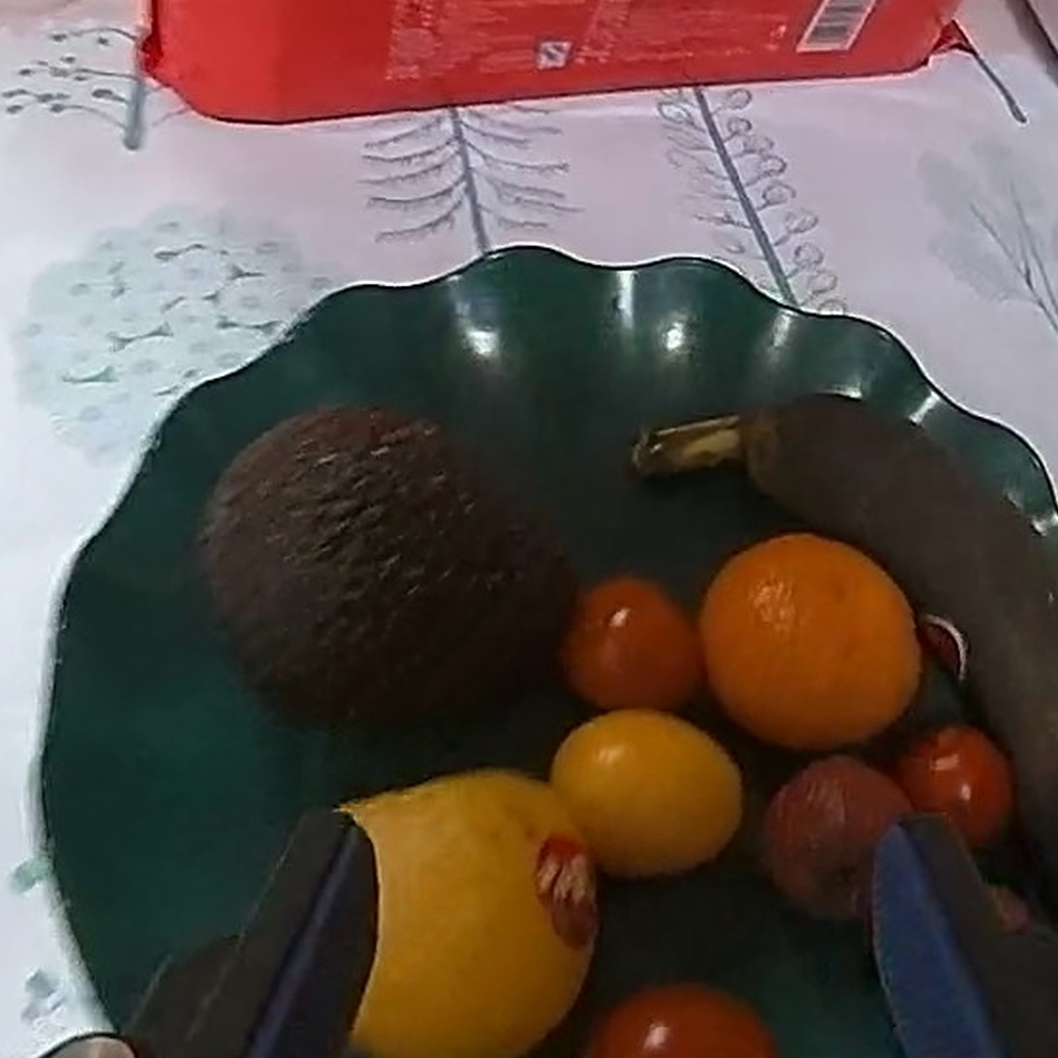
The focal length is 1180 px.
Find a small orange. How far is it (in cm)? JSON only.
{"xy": [813, 663], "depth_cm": 22.7}
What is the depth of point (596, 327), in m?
0.28
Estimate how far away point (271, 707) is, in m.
0.21
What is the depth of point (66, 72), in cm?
32.7
